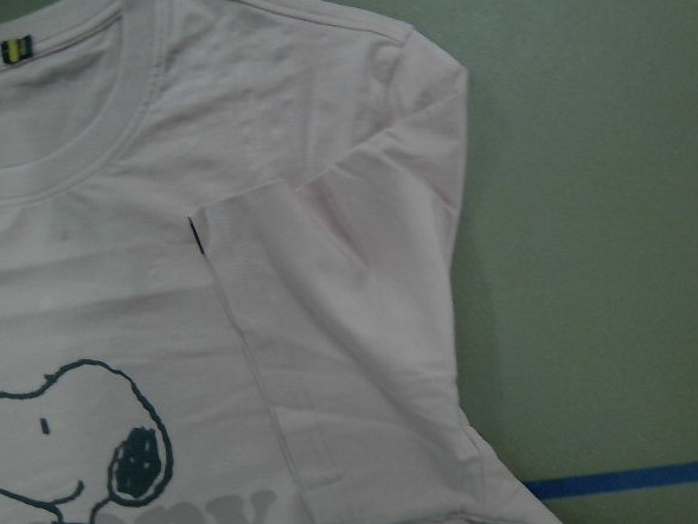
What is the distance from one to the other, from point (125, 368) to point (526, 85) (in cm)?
24.6

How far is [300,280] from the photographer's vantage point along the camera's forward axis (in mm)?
273

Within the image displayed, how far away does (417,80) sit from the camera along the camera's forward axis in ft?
0.88

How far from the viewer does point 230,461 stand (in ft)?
0.91

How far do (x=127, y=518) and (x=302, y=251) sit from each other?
164mm

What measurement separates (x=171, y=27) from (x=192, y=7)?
1.5 centimetres

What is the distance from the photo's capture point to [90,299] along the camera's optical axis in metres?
0.28

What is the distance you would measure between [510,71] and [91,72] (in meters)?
0.21

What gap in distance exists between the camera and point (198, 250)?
278mm

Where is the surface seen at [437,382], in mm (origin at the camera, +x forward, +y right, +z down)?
(249, 40, 55)

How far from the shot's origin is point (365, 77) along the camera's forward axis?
0.27 m

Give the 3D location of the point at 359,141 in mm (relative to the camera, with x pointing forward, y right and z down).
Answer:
(272, 5, -60)

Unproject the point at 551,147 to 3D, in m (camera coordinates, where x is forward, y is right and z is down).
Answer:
(0.268, 0.099, -0.056)

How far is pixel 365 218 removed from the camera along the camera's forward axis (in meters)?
0.27

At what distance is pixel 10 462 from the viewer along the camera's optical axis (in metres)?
0.28

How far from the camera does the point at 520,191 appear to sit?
26.9cm

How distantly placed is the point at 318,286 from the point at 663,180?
175 millimetres

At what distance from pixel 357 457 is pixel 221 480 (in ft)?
0.23
